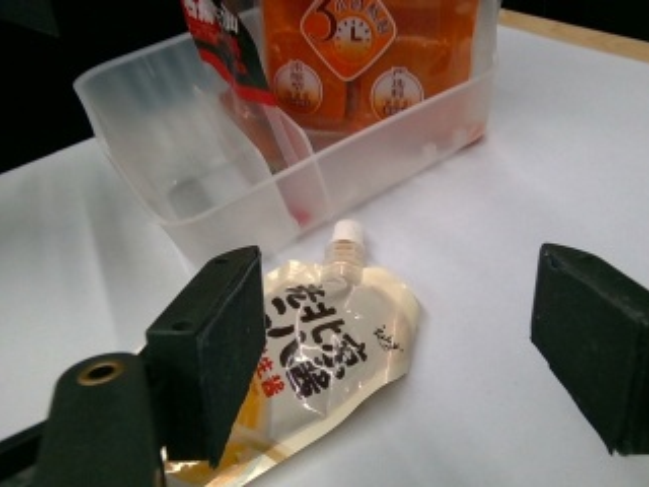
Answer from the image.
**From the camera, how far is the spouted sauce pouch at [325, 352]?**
0.189 m.

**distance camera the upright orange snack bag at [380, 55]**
0.273 m.

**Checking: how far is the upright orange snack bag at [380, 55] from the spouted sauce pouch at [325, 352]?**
0.187 m.

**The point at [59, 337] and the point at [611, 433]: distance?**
0.268 m.

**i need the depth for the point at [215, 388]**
0.072 m.

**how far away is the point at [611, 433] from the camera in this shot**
0.068 m.

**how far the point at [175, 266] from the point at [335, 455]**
0.157 m.

